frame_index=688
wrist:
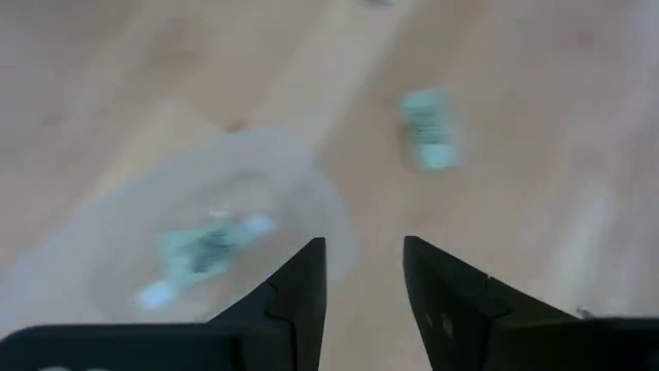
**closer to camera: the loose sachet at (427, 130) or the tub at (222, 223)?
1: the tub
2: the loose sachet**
1

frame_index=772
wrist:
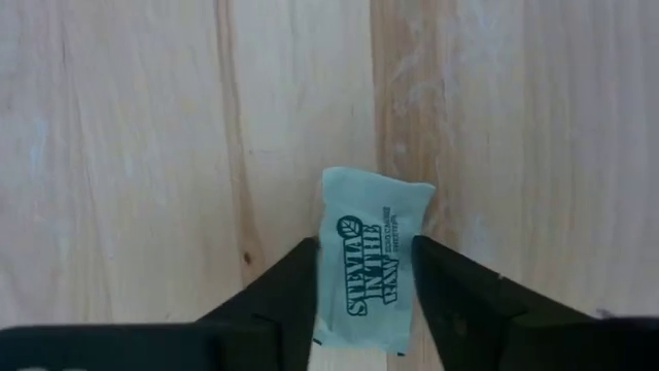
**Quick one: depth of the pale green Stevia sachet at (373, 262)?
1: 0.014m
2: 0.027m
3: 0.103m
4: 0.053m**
3

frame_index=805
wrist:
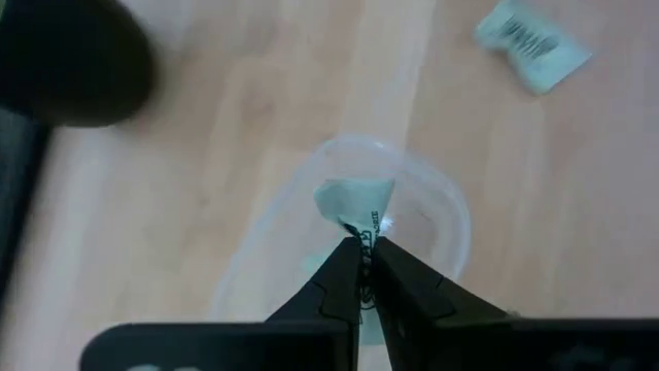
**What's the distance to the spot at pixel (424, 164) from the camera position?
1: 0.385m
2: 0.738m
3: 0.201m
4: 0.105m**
3

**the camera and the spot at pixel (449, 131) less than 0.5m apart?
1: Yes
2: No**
1

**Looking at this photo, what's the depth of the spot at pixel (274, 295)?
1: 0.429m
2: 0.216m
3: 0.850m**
2

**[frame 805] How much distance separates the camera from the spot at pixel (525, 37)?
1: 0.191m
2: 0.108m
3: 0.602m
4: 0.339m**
1

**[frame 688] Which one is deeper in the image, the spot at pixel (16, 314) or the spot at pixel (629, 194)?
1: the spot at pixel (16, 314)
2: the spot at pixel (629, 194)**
2

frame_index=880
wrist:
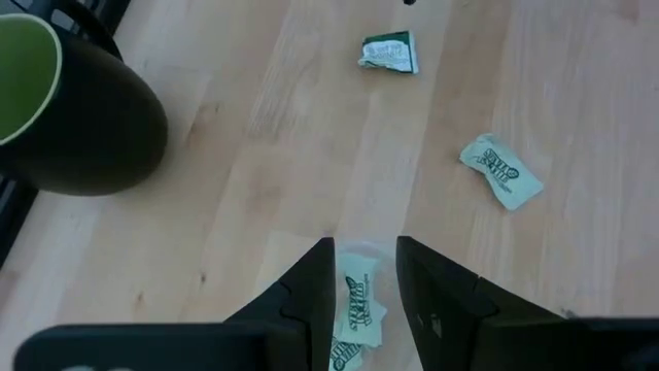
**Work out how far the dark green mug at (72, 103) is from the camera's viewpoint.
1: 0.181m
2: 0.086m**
1

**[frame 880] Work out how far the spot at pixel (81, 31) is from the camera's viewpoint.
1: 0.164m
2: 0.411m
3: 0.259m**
3

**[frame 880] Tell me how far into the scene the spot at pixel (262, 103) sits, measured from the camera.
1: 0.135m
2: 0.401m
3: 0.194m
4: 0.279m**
4

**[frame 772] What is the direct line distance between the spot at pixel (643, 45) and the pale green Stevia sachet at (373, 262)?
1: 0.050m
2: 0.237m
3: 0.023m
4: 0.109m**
4

